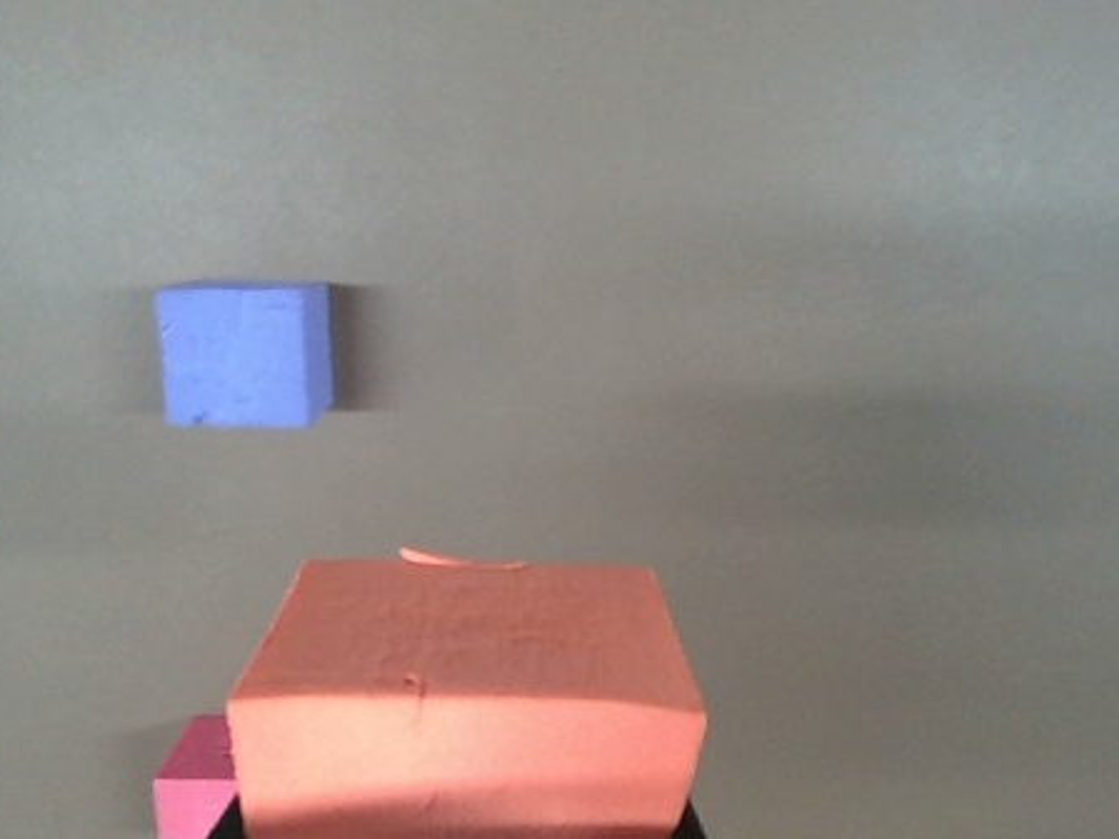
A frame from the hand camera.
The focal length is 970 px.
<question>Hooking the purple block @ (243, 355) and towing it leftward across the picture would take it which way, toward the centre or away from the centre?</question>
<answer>away from the centre</answer>
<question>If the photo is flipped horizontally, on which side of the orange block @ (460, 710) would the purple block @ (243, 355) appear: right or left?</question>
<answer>right</answer>
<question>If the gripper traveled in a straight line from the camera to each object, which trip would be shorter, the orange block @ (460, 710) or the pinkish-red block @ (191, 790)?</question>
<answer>the orange block</answer>
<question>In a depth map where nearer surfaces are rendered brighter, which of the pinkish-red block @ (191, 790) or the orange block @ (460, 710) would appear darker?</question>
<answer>the pinkish-red block</answer>
